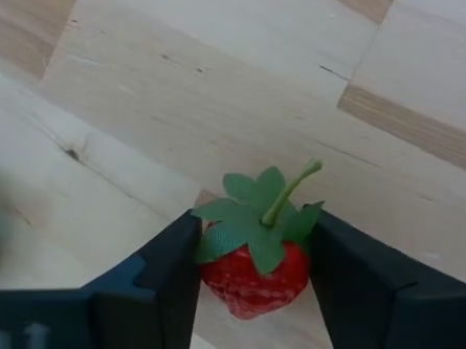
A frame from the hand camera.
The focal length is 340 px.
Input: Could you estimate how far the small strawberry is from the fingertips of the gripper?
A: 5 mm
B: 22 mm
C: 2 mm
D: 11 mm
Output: B
